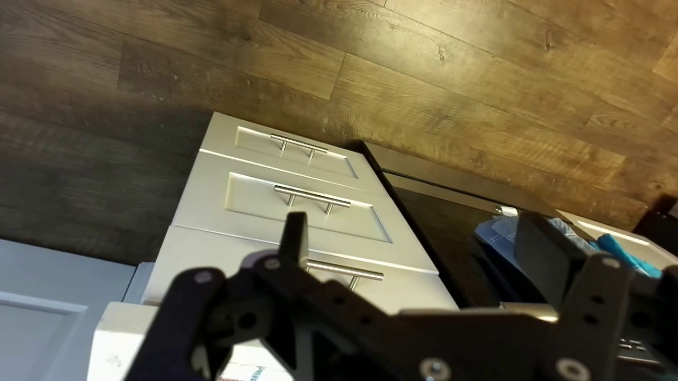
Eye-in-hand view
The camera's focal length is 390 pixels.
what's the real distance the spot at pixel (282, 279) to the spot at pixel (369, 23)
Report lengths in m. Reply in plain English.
Around 1.23 meters.

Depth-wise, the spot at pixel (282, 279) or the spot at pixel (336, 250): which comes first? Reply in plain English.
Pretty sure it's the spot at pixel (282, 279).

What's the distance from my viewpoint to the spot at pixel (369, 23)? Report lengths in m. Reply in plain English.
The spot at pixel (369, 23) sits about 1.21 meters away.

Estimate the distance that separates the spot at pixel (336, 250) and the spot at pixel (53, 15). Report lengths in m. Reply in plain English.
roughly 1.04 meters

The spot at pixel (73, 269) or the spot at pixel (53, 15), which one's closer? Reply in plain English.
The spot at pixel (53, 15), by the look of it.

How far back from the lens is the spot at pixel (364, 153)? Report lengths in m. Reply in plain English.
The depth is 1.32 meters.

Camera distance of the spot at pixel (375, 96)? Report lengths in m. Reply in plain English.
1.31 meters from the camera.

